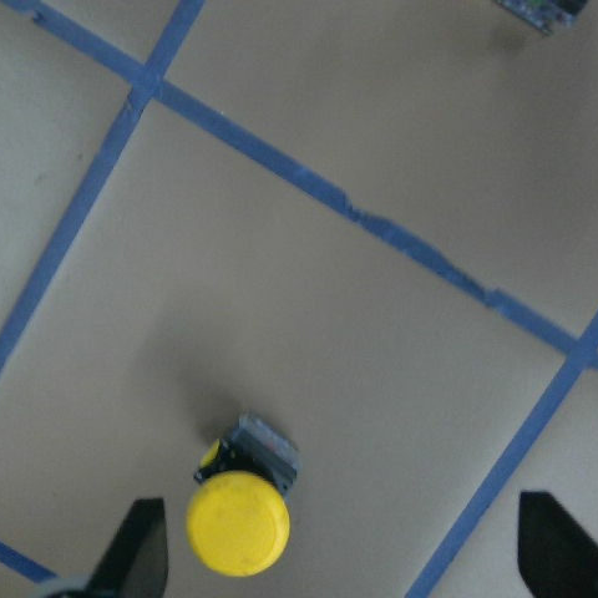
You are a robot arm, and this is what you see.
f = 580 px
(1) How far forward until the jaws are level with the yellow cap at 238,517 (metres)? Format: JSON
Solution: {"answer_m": 0.058}
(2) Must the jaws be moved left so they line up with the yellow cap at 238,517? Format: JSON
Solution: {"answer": true}
